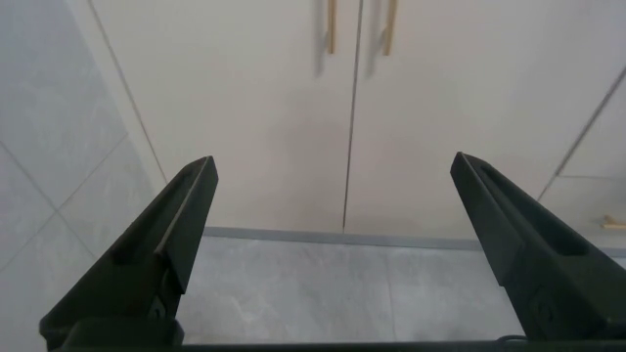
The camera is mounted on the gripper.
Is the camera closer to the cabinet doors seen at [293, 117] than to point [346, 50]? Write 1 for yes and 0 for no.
0
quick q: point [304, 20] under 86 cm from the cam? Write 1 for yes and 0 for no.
1
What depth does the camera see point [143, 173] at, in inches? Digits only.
25.3
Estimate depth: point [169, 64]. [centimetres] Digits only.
49.9
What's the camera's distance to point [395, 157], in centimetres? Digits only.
61.5
